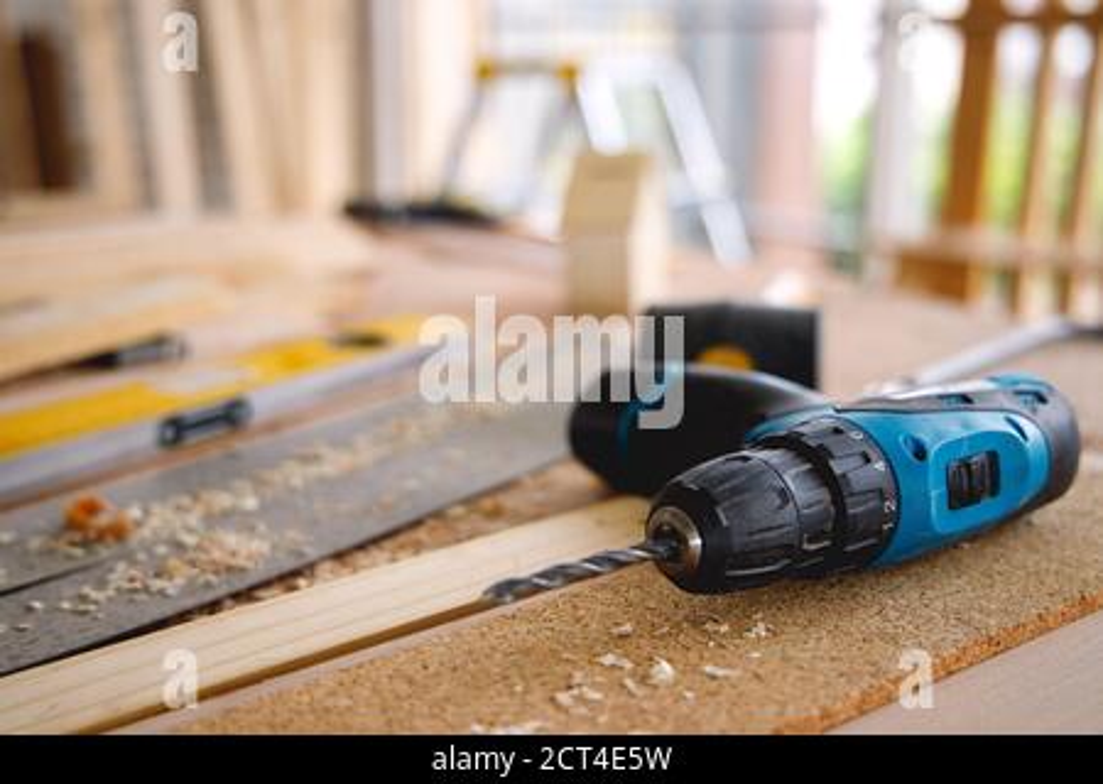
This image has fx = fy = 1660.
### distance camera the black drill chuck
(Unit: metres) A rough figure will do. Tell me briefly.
Around 0.60m.

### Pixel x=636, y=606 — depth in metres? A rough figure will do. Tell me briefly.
The camera is 0.65m from pixel x=636, y=606.

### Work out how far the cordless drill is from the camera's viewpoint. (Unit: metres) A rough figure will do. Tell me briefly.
Approximately 0.62m.

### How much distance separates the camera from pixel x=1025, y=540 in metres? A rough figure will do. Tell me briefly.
It's about 0.71m away.

